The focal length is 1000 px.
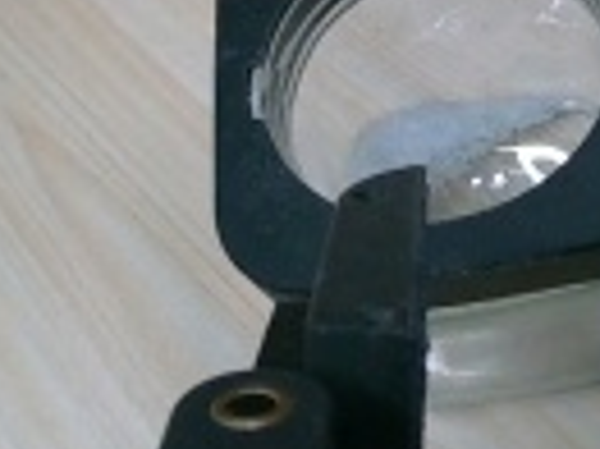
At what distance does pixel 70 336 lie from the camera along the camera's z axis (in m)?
0.257

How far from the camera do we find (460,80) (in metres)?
0.248

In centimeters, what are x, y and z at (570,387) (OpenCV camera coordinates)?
(5.9, 3.5, 21.1)

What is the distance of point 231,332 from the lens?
0.242 metres

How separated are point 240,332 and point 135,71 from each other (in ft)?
0.281

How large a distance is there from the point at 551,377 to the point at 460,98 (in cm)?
7.4

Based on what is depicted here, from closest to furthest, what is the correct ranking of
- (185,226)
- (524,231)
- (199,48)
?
(524,231), (185,226), (199,48)

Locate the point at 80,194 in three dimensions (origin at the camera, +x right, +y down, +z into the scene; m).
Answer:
(-0.057, -0.008, 0.273)

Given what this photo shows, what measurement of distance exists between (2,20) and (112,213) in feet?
0.264

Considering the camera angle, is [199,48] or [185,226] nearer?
[185,226]

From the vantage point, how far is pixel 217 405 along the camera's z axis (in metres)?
0.074

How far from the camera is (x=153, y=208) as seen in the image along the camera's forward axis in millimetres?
263

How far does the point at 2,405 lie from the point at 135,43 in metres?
0.103

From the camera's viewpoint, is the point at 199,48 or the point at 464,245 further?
the point at 199,48

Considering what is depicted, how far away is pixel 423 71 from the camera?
25.2 centimetres

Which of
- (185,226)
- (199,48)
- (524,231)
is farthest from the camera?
(199,48)

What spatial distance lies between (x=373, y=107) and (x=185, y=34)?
2.48 inches

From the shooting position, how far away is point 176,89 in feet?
0.904

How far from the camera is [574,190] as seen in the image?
0.139 m

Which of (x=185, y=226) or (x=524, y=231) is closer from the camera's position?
(x=524, y=231)

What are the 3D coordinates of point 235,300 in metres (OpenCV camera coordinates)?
(-0.014, 0.018, 0.245)

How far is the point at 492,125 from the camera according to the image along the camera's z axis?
0.234m

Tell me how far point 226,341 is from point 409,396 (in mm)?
168
